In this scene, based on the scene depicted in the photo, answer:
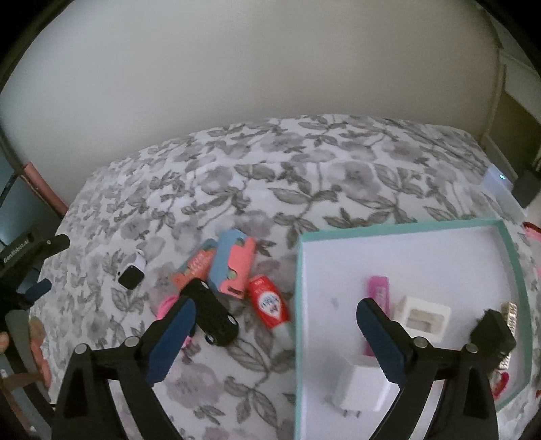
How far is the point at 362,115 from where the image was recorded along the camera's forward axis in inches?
13.74

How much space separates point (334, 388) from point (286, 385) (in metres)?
0.044

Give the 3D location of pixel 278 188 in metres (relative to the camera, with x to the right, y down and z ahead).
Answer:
(0.005, -0.068, 0.280)

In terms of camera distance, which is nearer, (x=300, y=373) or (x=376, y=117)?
(x=300, y=373)

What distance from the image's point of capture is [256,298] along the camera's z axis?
7.41 inches

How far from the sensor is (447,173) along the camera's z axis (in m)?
0.235

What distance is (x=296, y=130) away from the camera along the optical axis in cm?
35.2

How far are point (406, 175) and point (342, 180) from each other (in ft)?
0.326

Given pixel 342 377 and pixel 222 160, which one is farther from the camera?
pixel 222 160

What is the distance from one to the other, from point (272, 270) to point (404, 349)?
0.169 metres

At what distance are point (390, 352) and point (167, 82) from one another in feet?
1.987

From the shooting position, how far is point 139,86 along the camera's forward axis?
1.164 ft

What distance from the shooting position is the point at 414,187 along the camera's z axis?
0.235 metres

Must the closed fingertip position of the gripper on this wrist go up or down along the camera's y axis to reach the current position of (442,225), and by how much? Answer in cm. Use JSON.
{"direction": "up", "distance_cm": 5.0}

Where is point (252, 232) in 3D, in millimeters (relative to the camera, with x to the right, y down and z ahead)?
(-26, -7, 251)

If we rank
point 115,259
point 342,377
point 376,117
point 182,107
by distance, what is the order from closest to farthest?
point 342,377, point 115,259, point 376,117, point 182,107

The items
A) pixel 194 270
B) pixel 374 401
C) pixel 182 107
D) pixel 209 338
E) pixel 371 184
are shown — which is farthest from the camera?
pixel 182 107

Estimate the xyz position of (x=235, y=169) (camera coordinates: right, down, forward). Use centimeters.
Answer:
(-6.0, -10.6, 30.4)

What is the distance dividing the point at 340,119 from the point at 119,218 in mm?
490

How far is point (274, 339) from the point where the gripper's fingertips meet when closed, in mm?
80

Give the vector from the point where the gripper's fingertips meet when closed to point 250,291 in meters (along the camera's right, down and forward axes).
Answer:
(-0.024, 0.015, 0.066)

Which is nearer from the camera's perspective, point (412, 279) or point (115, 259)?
point (412, 279)

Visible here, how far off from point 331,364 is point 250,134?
0.400m

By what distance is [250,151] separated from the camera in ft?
1.127

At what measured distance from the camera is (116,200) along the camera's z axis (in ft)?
1.263

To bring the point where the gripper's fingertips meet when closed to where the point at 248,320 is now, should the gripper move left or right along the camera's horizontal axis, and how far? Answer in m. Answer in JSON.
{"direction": "left", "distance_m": 0.027}

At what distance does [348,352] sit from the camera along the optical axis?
6.26 inches
